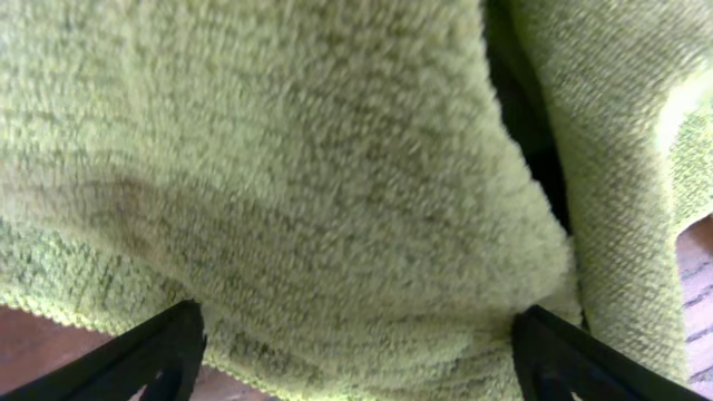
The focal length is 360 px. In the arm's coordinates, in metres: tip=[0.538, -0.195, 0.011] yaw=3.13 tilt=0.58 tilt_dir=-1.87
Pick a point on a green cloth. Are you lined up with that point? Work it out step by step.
Green cloth: at (263, 166)
Where the gripper would land: (352, 331)
Offset right in the picture ≈ -0.022 m
Offset up in the picture ≈ 0.039 m
Picture right, in the arm's axes = (cos(yaw), sin(yaw)) = (cos(3.13), sin(3.13)) = (-1.000, 0.012)
Picture up, in the arm's axes = (-sin(yaw), cos(yaw)) = (-0.012, -1.000)
Move = offset right × picture right + offset up × picture up = -0.022 × (-1.000, 0.012) + 0.039 × (-0.012, -1.000) = (0.022, -0.039) m
Goal = tip + move = (0.538, -0.195) + (0.022, -0.039) = (0.560, -0.234) m
Length of the move = √(0.022² + (-0.039)²) = 0.045 m
Lined up (within 0.02 m)? 0.045 ≥ 0.02, so no
